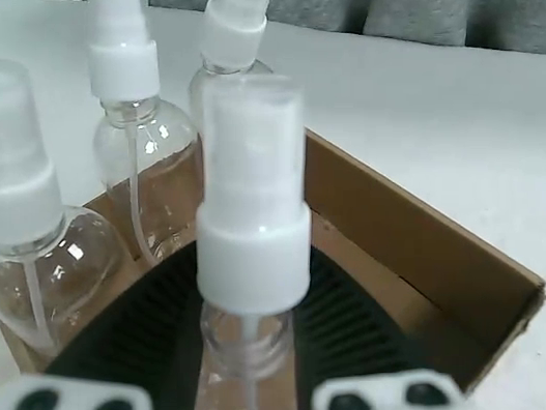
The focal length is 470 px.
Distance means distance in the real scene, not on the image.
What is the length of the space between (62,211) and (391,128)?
0.758 feet

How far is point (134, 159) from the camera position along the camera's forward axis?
0.584 ft

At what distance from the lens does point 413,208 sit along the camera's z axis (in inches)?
7.88

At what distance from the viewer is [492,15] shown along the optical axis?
35.8cm

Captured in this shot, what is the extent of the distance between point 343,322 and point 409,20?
341mm

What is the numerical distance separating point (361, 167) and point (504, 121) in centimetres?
15.3

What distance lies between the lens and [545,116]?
31.2 centimetres

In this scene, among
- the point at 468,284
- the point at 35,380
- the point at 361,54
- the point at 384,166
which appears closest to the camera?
the point at 35,380

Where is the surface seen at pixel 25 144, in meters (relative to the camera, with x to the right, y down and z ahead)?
(-0.062, -0.015, 0.117)

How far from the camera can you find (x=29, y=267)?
5.41 inches

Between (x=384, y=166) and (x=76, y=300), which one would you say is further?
(x=384, y=166)

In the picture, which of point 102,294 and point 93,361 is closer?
point 93,361

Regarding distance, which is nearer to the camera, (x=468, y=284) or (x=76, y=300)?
(x=76, y=300)

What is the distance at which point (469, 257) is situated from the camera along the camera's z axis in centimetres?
18.7

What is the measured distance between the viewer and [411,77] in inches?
13.80

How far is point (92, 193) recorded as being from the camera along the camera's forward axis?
0.297 m

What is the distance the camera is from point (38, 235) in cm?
13.2

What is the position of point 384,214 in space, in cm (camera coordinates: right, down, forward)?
(5.2, 0.5, 21.9)

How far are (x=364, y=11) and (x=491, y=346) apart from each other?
0.951 feet

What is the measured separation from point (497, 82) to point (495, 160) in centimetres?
8.5

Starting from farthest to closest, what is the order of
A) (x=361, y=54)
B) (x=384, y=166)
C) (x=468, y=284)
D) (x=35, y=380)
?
1. (x=361, y=54)
2. (x=384, y=166)
3. (x=468, y=284)
4. (x=35, y=380)

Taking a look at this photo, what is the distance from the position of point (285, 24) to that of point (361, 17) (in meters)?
0.069

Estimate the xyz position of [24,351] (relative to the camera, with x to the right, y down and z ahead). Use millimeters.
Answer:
(-86, 51, 164)
